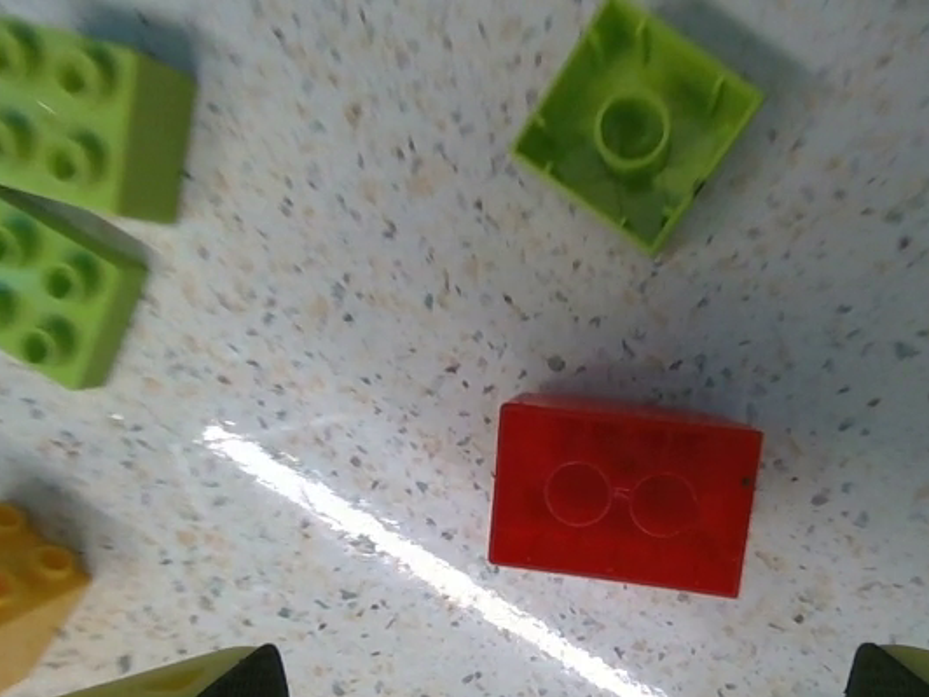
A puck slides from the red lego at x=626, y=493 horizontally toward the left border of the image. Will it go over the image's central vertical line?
yes
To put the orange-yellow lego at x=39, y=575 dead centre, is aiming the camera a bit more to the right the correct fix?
no
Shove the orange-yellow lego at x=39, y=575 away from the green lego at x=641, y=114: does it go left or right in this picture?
left
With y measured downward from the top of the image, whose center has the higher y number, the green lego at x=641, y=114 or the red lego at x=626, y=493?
the red lego
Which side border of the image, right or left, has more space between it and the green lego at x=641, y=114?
left
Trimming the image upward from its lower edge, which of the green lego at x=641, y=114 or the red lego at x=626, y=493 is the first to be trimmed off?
the red lego
